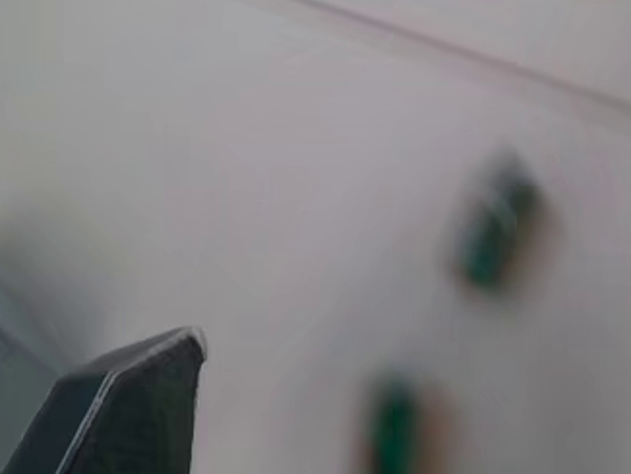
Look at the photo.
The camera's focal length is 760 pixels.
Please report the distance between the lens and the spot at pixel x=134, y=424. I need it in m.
0.081 metres.
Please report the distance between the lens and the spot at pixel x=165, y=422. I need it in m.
0.090 metres.
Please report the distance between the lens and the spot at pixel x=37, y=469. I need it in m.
0.068 metres.
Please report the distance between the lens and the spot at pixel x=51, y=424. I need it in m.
0.073 metres.
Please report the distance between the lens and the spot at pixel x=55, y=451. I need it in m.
0.069 metres.
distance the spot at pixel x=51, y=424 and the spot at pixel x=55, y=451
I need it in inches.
0.2 inches.
